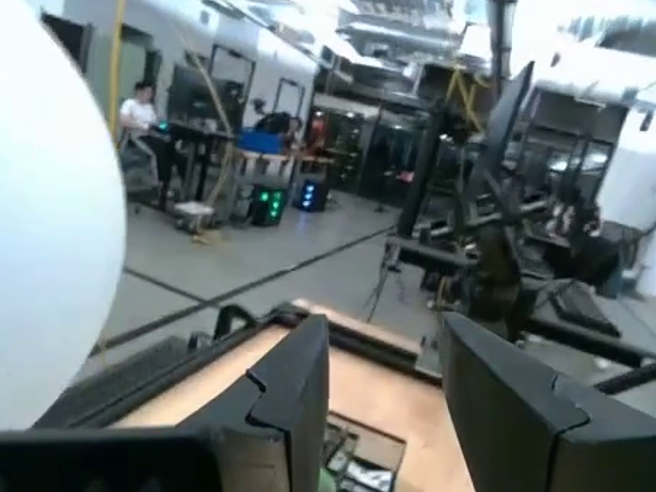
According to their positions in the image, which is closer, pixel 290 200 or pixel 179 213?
pixel 179 213

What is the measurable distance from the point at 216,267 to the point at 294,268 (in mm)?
754

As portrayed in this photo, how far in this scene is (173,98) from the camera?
170.52 inches

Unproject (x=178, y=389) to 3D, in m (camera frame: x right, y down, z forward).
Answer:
(-0.197, 0.188, 0.623)

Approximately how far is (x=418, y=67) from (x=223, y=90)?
7.229 ft

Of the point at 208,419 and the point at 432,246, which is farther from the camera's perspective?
the point at 432,246

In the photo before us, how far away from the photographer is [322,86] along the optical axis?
212.42 inches

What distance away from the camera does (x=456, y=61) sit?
524.7 centimetres

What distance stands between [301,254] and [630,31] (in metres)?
3.44

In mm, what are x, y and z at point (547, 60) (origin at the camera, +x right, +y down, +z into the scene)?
(2216, -1873, 4672)

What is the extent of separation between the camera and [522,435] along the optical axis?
0.222 ft

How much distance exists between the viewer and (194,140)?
175.24 inches

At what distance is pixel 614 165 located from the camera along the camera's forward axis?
15.288ft

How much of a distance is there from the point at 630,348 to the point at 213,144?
4143 mm

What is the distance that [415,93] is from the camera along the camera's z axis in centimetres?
535.1

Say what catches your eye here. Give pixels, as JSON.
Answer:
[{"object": "organizer", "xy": [360, 467]}]

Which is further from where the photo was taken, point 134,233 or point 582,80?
point 582,80

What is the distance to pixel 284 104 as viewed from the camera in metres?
5.34
